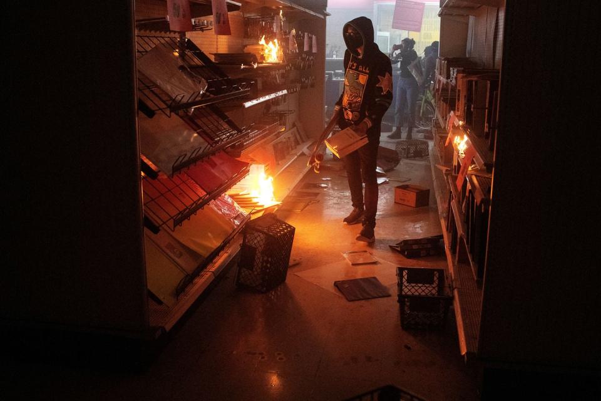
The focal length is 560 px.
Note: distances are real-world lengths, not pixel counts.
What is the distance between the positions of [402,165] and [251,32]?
3389 mm

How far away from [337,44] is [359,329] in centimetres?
1515

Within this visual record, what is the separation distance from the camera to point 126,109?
248 centimetres

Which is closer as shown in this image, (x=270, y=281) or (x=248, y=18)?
(x=270, y=281)

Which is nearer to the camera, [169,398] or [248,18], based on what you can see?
[169,398]

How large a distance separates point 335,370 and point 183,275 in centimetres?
99

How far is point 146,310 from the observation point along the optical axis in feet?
8.84

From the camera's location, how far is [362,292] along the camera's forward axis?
3832 mm

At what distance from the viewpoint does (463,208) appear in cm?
342

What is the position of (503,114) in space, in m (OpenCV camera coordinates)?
(0.80, -0.34, 2.21)

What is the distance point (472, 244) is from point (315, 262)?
5.41 ft

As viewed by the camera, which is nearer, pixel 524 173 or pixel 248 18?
pixel 524 173

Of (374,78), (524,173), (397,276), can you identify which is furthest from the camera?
(374,78)

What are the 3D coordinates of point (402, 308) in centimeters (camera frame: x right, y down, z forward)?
(60, 63, 330)

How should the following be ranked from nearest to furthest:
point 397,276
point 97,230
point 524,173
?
1. point 524,173
2. point 97,230
3. point 397,276

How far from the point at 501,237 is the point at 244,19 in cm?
431

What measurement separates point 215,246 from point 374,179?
184cm

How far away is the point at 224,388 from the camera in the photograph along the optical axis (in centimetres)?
270

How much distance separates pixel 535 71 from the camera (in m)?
2.16

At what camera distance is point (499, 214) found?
2301mm

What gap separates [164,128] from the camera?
3.09m

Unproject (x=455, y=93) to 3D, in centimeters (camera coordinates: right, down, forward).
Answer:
(144, -99, 524)

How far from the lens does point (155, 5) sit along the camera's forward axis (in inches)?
151
